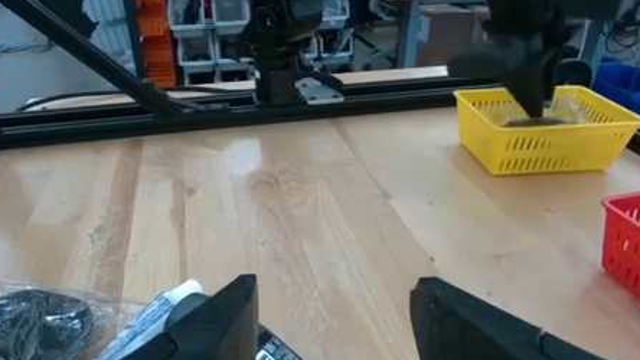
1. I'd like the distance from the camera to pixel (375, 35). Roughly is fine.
251 centimetres
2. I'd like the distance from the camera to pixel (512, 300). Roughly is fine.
33 centimetres
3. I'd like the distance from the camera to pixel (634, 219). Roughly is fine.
35 centimetres
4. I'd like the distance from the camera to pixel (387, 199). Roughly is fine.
44 centimetres
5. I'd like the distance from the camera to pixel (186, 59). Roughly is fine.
223 centimetres
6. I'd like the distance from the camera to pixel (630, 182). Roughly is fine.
48 centimetres
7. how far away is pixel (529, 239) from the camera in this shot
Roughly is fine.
39 centimetres
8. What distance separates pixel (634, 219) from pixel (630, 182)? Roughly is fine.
15 centimetres
